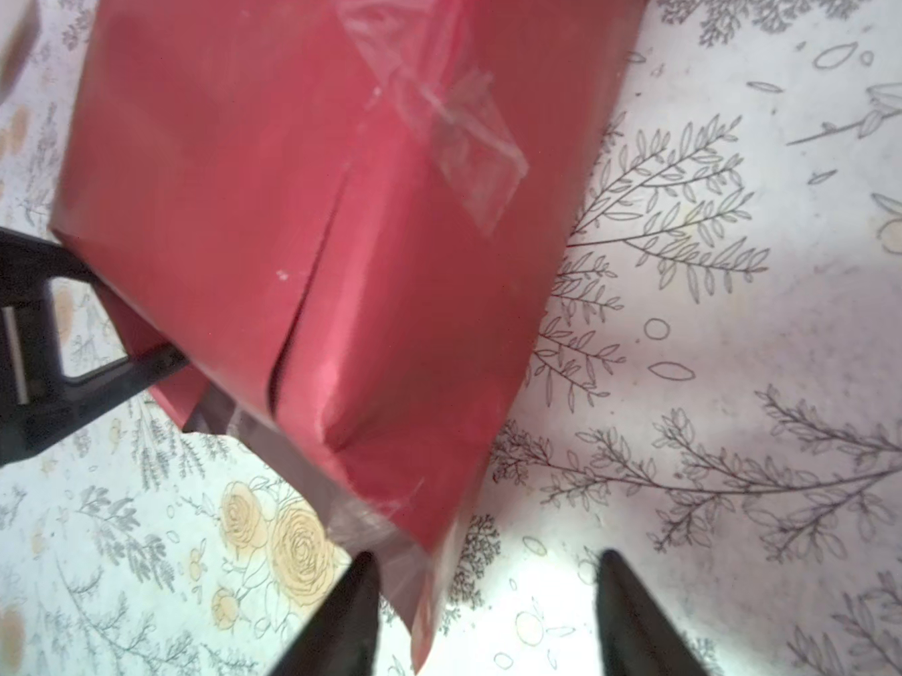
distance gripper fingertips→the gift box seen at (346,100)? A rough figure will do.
Roughly 0.09 m.
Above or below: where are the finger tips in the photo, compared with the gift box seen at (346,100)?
Below.
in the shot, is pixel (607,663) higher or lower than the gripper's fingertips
Lower.
